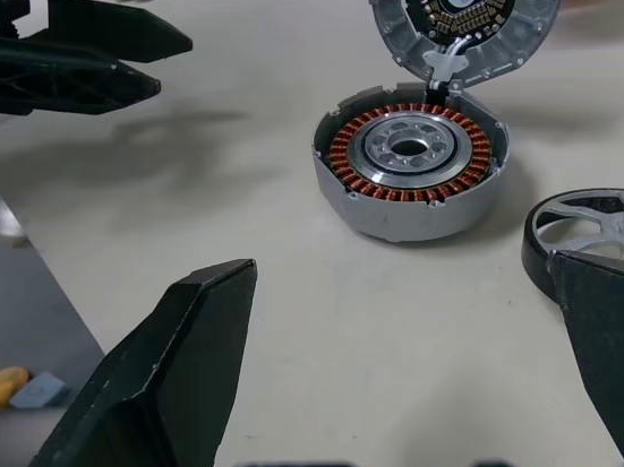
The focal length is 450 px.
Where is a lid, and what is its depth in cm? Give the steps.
Pixel: (463, 17)
Endpoints: (376, 20), (554, 20)
Size in pixels = 554 − 376 = 178 px
Actual size ≈ 8.7 cm
Depth = focal length × actual size / size in pixels = 450 × 8.7 / 178 = 22.0 cm
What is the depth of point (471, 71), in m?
0.225
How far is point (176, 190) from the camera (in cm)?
24.4
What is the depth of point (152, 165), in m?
0.261
